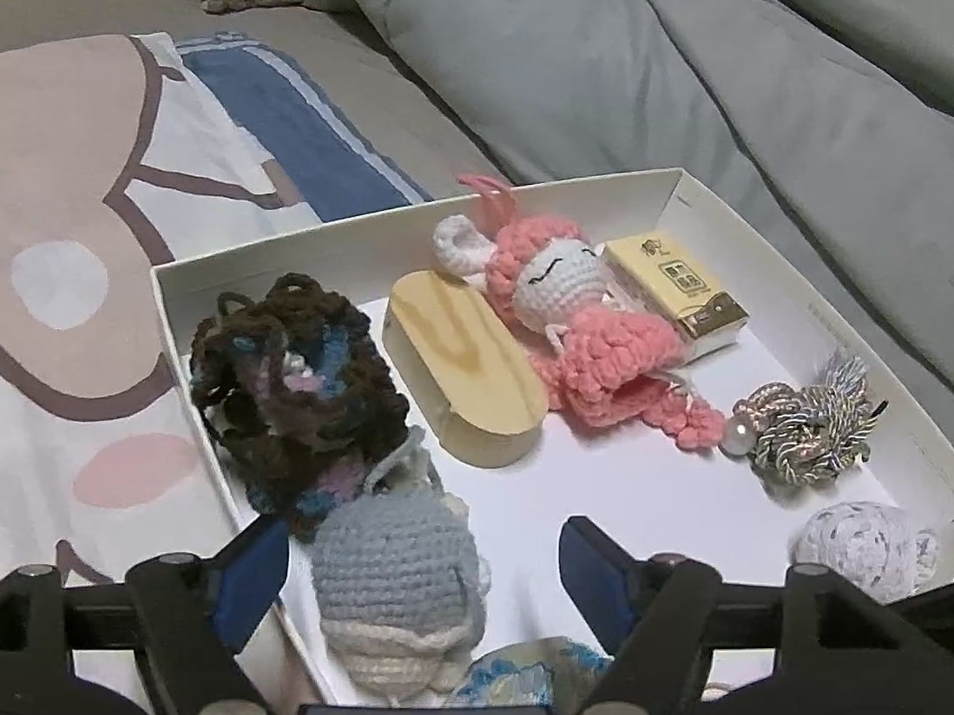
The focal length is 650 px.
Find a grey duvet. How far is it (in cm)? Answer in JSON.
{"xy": [596, 1], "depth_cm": 43.1}
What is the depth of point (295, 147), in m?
0.365
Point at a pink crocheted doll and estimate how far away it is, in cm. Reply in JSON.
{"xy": [543, 275], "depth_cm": 27.5}
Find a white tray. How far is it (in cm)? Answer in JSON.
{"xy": [659, 498], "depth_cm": 26.2}
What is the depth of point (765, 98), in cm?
35.2
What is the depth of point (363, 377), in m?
0.198
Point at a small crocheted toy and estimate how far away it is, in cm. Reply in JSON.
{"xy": [398, 573], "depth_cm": 17.2}
